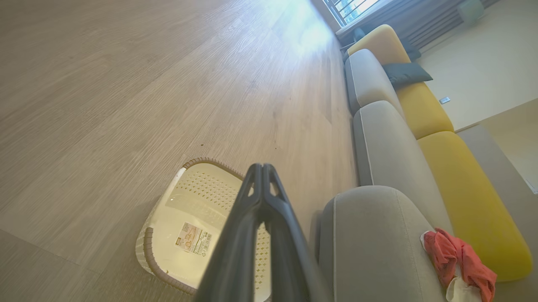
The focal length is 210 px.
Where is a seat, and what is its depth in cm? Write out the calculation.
Location: (370, 243)
Edges: (318, 243), (420, 243)
Apparent size = 420 - 318 = 102 px
Physical size: about 31.7 cm
Depth = focal length * physical size / apparent size = 210 * 31.7 / 102 = 65.3 cm
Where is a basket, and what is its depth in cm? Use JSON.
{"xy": [168, 218], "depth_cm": 46.3}
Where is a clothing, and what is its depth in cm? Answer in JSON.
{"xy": [456, 260], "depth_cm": 49.9}
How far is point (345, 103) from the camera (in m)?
2.00
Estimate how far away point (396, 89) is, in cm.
248.3
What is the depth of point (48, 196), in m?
0.35
